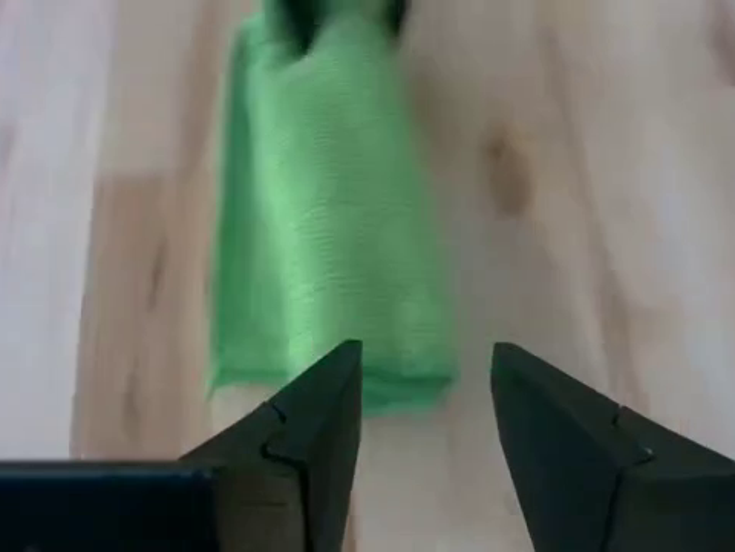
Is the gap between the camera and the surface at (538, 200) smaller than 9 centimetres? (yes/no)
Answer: No.
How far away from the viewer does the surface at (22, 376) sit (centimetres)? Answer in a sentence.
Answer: In this image, the depth of the surface at (22, 376) is roughly 16.3 centimetres.
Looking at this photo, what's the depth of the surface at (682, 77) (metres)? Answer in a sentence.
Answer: The surface at (682, 77) has a depth from the camera of 0.197 metres.
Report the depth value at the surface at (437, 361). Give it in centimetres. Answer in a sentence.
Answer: In this image, the depth of the surface at (437, 361) is roughly 14.6 centimetres.
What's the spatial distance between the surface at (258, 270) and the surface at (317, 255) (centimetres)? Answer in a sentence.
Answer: Between the surface at (258, 270) and the surface at (317, 255), the distance is 3.2 centimetres.
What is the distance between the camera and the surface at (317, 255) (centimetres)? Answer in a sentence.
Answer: In camera coordinates, the surface at (317, 255) has a depth of 14.8 centimetres.
